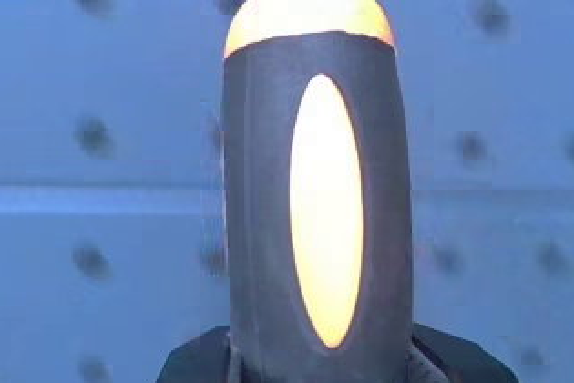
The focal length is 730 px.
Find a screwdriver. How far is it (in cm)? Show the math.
Pixel: (314, 112)
Endpoints: (233, 347), (409, 342)
Span in the image = sqrt((409 - 233)^2 + (347 - 342)^2) = 176 px
Physical span ≈ 2.0 cm
Distance = focal length * physical span / span in the image = 730 * 2.0 / 176 = 8.3 cm
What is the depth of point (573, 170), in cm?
14.3
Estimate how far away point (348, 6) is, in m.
0.085
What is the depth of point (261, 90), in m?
0.084
